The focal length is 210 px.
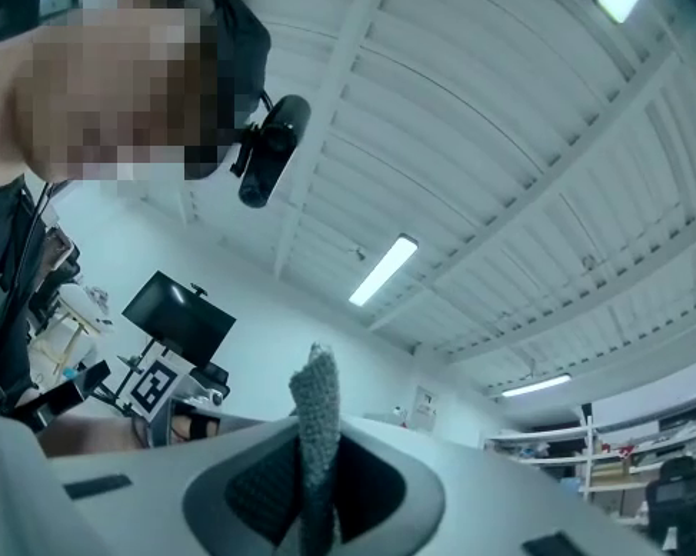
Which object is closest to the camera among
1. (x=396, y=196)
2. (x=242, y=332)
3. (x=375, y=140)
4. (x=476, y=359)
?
(x=375, y=140)

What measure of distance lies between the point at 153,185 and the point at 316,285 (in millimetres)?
3322

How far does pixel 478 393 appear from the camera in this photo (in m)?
3.522

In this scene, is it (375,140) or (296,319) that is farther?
(296,319)

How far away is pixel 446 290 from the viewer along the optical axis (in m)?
2.491

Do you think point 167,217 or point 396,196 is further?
point 167,217

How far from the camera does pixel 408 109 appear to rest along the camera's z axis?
1.427 metres

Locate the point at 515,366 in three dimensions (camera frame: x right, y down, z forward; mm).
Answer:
(2795, 1367, 2962)

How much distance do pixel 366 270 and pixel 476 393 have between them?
3.270 m

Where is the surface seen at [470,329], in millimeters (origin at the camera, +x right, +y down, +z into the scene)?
(1757, 692, 2841)

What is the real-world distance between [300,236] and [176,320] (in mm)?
1822

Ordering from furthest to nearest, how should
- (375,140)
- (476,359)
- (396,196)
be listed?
(476,359)
(396,196)
(375,140)

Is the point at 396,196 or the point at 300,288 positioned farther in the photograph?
the point at 300,288

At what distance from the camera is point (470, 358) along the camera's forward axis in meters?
3.012

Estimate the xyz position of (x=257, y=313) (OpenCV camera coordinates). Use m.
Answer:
(-1.257, 0.489, 2.817)

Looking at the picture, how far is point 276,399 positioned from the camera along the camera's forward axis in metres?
2.281

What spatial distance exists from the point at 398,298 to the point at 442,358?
163.9 cm

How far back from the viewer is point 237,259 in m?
3.143

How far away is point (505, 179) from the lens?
150.1 centimetres

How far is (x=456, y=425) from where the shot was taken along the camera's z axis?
9.792 ft

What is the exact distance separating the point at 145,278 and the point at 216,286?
1112mm

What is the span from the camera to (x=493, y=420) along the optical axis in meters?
3.334

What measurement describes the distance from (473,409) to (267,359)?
146.19 inches
